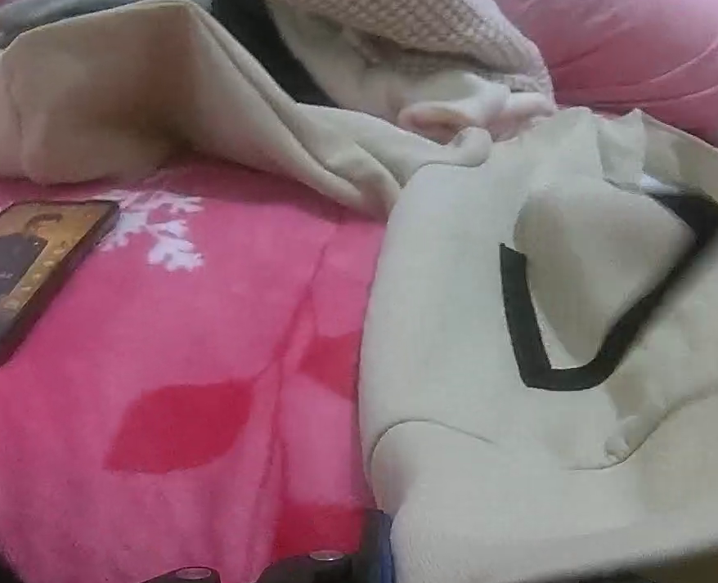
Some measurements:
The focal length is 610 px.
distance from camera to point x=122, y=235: 290 mm
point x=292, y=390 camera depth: 198 mm
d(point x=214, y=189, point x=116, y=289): 120 mm
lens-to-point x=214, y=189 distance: 350 mm
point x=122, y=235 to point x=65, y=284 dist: 51 mm
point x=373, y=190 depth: 333 mm
